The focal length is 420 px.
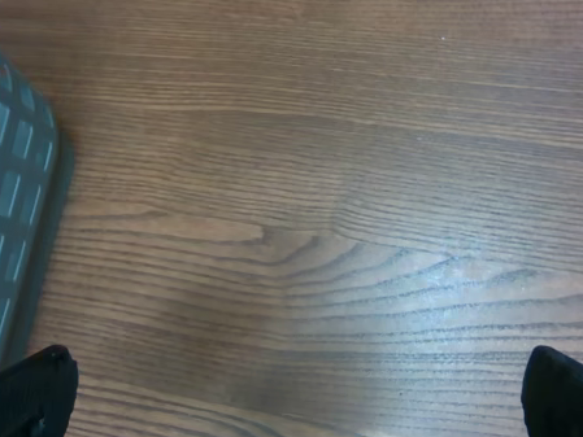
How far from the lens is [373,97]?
322 mm

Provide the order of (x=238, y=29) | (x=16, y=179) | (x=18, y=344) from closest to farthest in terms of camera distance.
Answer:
(x=16, y=179) < (x=18, y=344) < (x=238, y=29)

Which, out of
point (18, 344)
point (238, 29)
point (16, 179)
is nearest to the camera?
point (16, 179)

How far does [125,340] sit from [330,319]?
144mm

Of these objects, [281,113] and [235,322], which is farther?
[281,113]

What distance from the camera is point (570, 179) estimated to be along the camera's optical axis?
0.29m

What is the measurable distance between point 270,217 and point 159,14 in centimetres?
20.4

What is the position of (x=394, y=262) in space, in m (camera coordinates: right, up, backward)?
(0.071, -0.031, -0.291)

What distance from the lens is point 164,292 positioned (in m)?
0.30

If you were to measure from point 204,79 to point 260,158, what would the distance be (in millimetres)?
83

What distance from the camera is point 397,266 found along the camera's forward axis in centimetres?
29.1

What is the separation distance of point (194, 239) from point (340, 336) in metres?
0.12

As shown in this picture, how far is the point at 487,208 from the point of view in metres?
0.29

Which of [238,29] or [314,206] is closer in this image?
[314,206]

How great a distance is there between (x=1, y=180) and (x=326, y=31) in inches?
9.96

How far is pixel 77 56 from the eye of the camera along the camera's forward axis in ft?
1.16

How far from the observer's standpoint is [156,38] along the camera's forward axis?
0.35 metres

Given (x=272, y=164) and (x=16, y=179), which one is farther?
(x=272, y=164)

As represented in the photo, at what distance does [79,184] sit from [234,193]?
0.400ft

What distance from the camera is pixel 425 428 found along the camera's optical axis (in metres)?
0.27

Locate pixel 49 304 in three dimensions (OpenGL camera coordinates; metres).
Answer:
(-0.175, -0.062, -0.304)

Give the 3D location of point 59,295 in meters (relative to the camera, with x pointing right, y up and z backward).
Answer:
(-0.169, -0.056, -0.305)

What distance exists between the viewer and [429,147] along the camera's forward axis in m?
0.31
